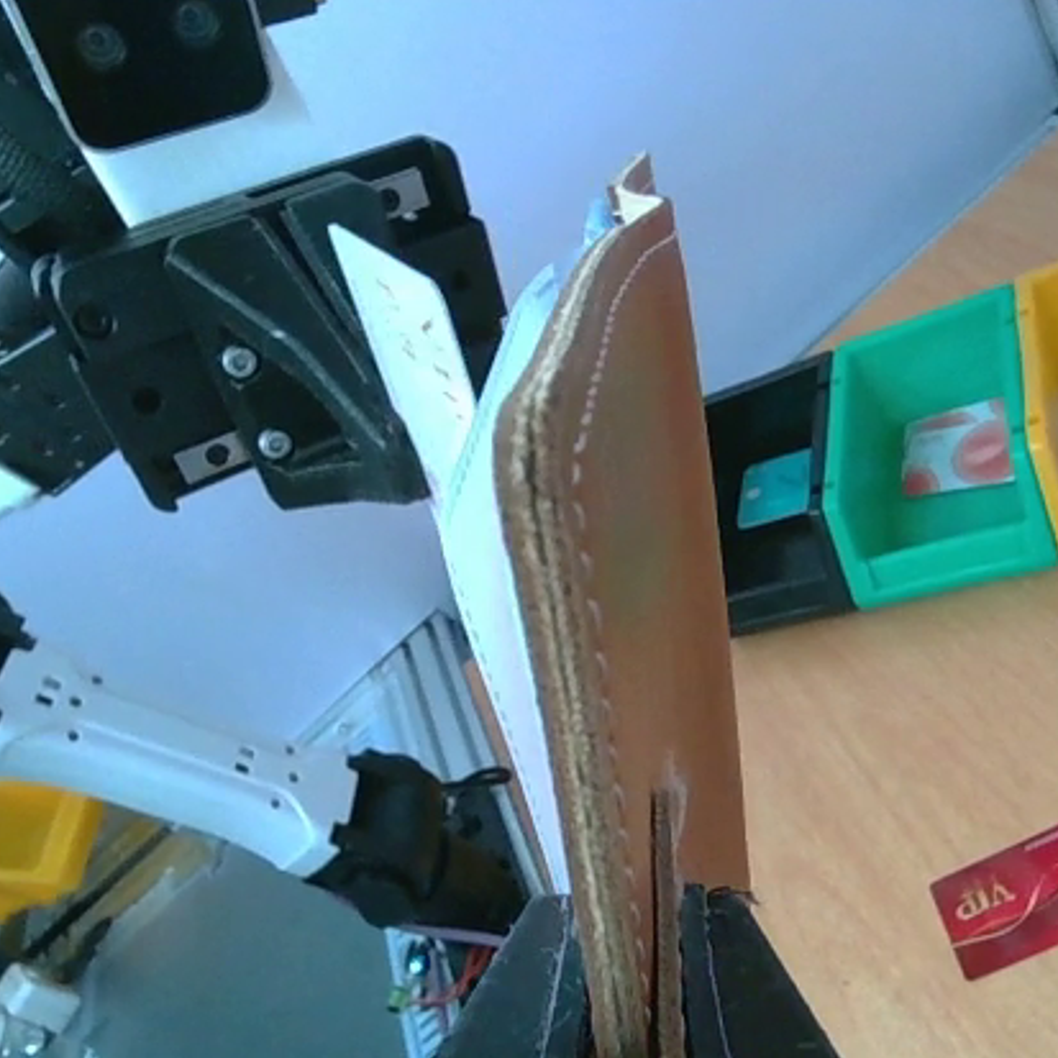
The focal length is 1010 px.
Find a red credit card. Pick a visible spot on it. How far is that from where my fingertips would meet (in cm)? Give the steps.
Where the fingertips would meet: pixel (634, 946), depth: about 9.5 cm
Red credit card: pixel (1049, 890), depth: about 48.0 cm
Forward = object depth - fingertip depth = 48.0 - 9.5 = 38.5 cm
Right of the fingertips: about 20.1 cm
Down from the fingertips: about 11.0 cm
Distance = sqrt(forward^2 + right^2 + down^2) = sqrt(38.5^2 + 20.1^2 + 11.0^2) = 44.8 cm
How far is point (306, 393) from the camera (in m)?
0.226
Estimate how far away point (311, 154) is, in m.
0.235
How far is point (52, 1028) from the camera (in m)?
0.873
